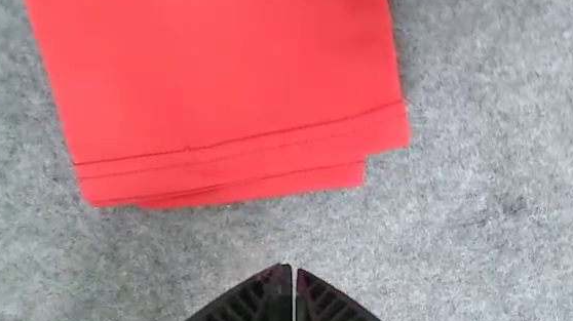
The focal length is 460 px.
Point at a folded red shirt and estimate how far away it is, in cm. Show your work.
Position in the image: (212, 58)
Opposite edges: (51, 82), (399, 82)
Apparent size = 399 − 51 = 348 px
True size ≈ 14.8 cm
Distance = focal length × true size ÷ apparent size = 460 × 14.8 ÷ 348 = 19.6 cm
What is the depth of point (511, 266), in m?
0.273
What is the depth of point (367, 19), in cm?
19.3
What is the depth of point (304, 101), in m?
0.201
